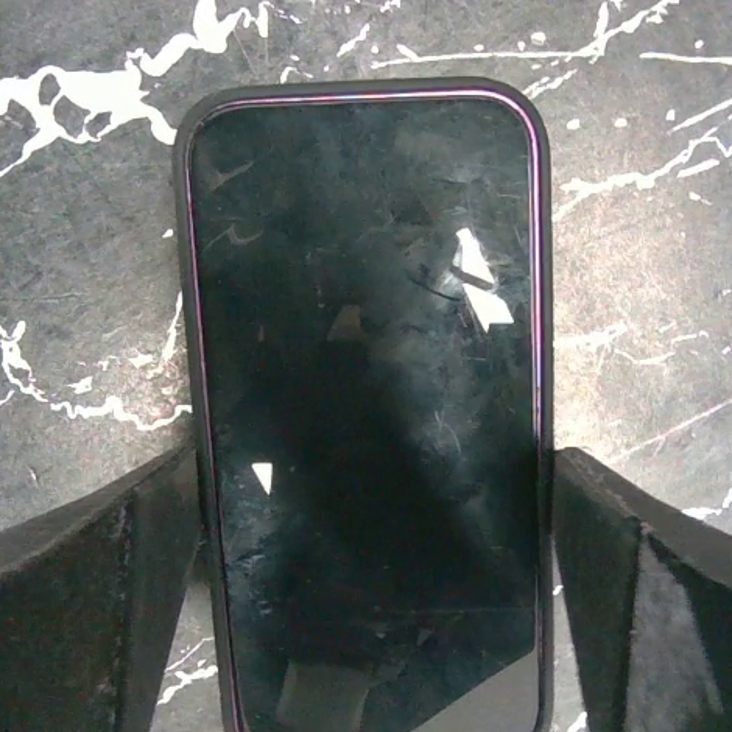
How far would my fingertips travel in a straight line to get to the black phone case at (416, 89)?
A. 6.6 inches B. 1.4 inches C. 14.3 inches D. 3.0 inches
D
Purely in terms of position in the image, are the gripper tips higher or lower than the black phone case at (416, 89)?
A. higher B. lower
B
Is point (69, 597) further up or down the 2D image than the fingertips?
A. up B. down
B
